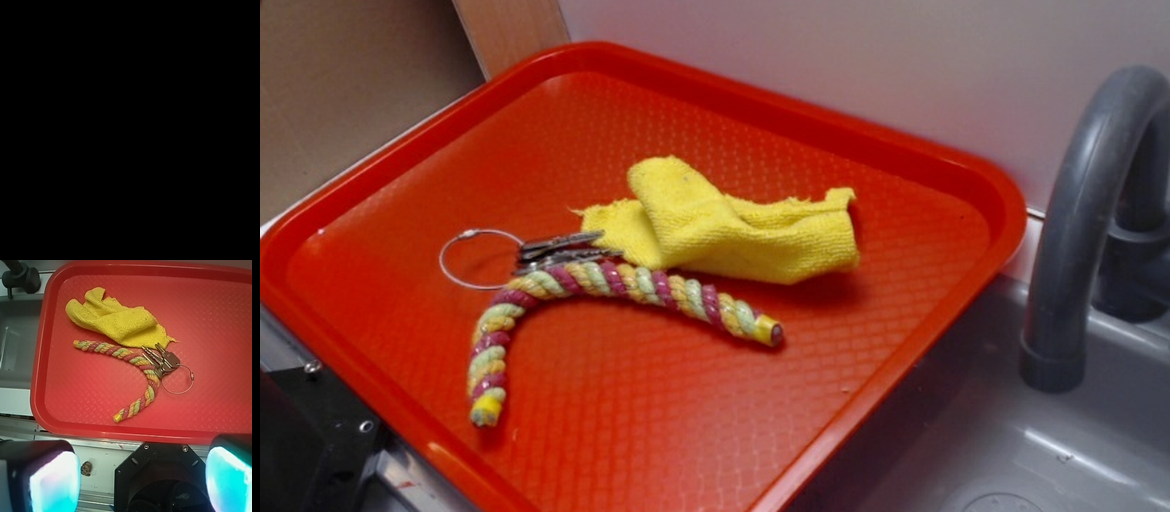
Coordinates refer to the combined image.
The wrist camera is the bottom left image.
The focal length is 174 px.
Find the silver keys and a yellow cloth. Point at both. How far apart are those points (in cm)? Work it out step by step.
Silver keys: at (165, 360), depth ≈ 27.4 cm
Yellow cloth: at (118, 319), depth ≈ 26.1 cm
Gap across the image ≈ 9.5 cm
Depth gap = 27.4 - 26.1 = 1.3 cm
Total distance = √(gap across the image² + depth gap²) = √(9.5² + 1.3²) = 9.6 cm
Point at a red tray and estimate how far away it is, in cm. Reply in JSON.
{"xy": [230, 339], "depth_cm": 28.3}
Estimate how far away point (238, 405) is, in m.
0.27
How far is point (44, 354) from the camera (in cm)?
28.6
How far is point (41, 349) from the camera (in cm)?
28.3
